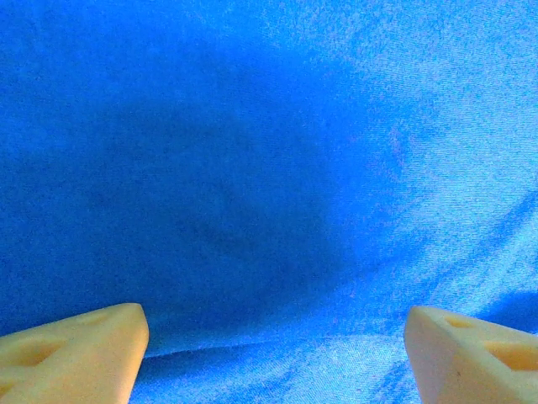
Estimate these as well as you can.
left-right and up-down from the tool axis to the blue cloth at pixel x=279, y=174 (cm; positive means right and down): +0.1, -3.5
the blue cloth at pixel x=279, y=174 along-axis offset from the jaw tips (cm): 2.4
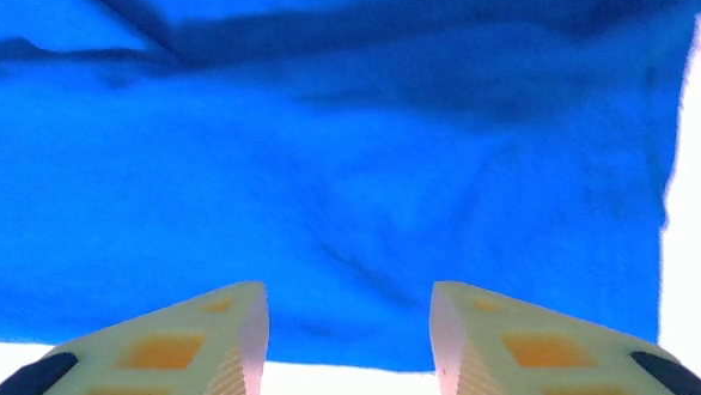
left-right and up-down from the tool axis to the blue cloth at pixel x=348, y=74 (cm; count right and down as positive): +0.1, -1.9
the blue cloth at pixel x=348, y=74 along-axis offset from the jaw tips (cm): 8.1
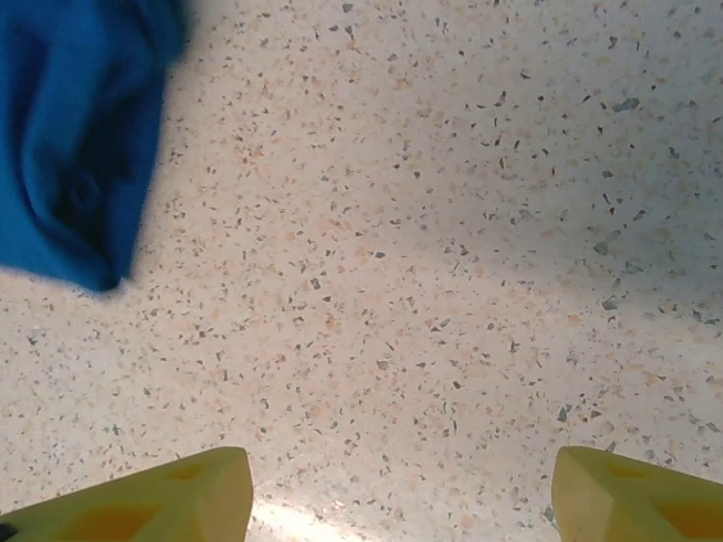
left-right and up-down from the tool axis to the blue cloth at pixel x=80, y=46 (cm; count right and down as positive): -13.1, -7.0
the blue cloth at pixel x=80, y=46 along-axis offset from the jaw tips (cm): 15.7
